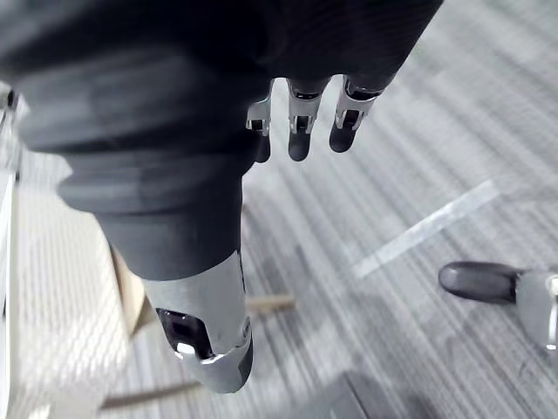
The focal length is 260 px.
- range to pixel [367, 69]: 3.1 inches
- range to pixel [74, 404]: 12.7 inches
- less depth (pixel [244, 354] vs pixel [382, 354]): Pixel [244, 354]
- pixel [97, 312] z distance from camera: 15.9 inches
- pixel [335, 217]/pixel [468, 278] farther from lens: Pixel [335, 217]
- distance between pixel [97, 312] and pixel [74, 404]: 4.8 inches
